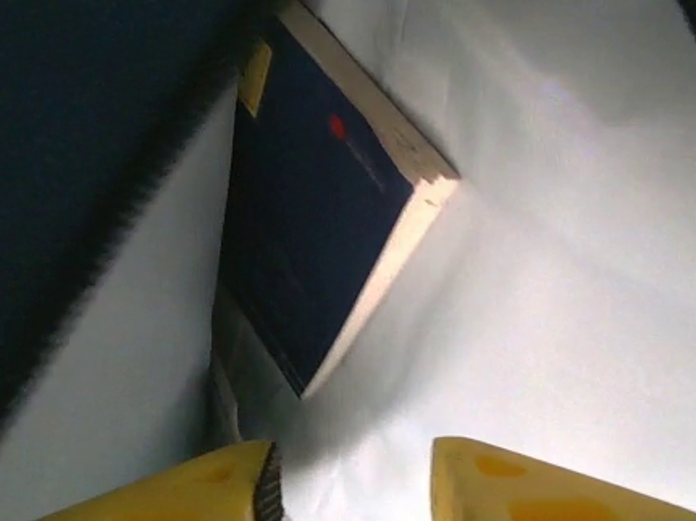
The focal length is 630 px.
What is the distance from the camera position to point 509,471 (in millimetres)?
79

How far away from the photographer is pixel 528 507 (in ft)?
0.237

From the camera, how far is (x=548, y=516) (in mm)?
73

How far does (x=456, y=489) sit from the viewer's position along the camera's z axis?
0.253 feet

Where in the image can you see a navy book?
(325, 228)

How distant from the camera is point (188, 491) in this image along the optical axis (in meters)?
0.075

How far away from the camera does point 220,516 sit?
0.069m
